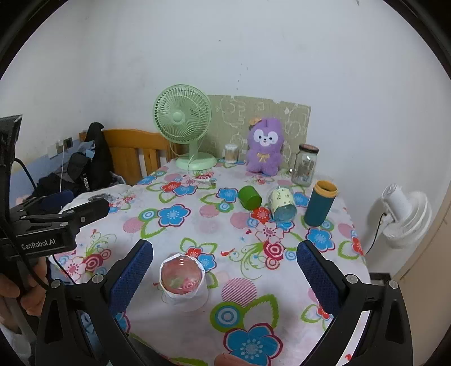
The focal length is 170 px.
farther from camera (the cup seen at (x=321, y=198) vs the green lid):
The green lid
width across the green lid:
5.0 cm
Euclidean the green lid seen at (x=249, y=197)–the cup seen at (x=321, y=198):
17.4 cm
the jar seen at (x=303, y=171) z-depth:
54.5 cm
